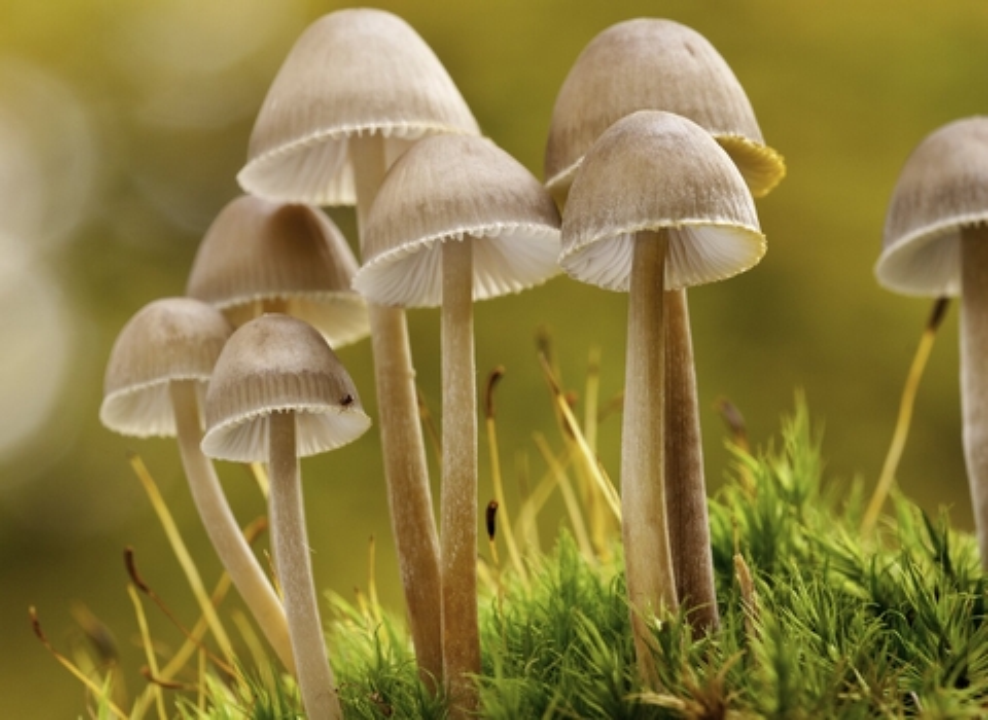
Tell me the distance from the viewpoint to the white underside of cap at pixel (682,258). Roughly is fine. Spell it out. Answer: seventeen centimetres
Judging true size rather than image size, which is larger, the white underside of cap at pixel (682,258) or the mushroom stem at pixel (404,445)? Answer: the mushroom stem
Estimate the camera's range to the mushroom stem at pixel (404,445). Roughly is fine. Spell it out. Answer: seventeen centimetres
